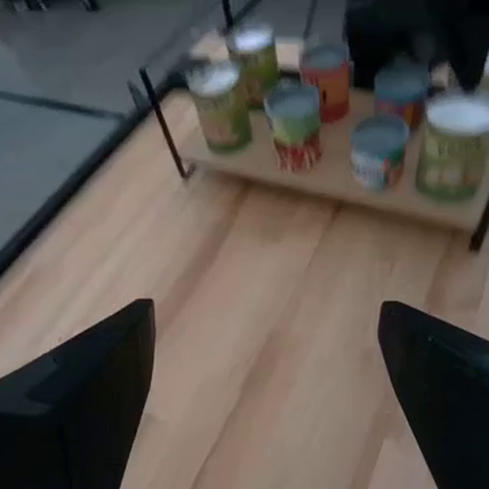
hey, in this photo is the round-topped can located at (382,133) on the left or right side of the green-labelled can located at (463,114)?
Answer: Left
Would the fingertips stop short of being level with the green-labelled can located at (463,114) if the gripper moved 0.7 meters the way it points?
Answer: No
